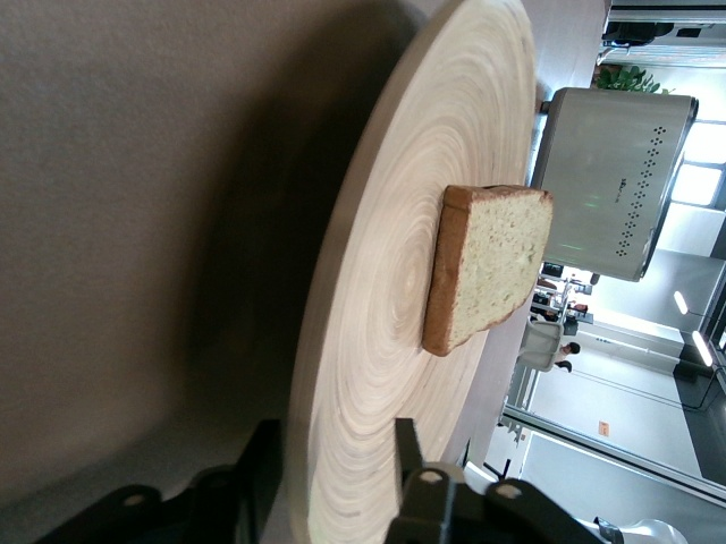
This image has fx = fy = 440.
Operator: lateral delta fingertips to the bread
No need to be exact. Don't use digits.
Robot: Right nine centimetres.
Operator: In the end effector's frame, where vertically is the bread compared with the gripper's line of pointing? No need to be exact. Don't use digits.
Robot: Up eight centimetres.
